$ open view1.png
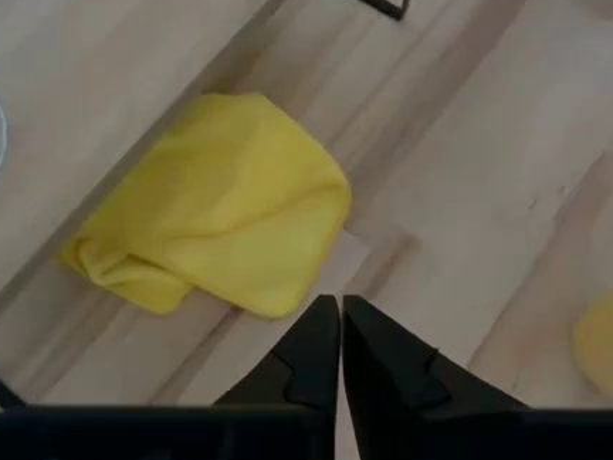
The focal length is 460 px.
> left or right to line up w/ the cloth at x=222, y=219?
left
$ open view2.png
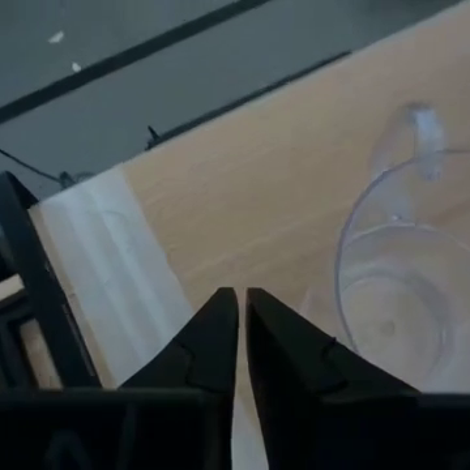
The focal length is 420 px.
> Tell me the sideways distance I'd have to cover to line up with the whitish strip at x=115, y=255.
left by 2.1 inches
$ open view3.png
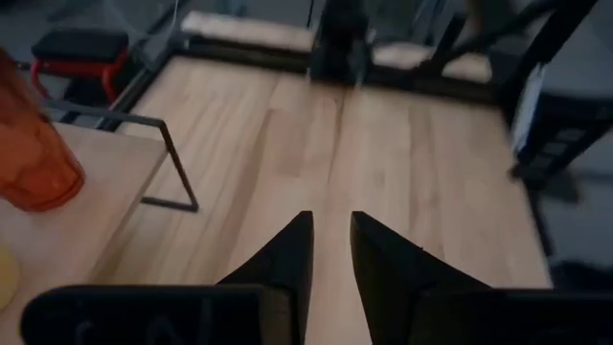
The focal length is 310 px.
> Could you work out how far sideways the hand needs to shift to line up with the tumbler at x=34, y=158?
left by 9.7 inches
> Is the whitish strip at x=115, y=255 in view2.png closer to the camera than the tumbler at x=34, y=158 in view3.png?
yep
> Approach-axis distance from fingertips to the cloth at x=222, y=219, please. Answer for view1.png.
8.0 inches
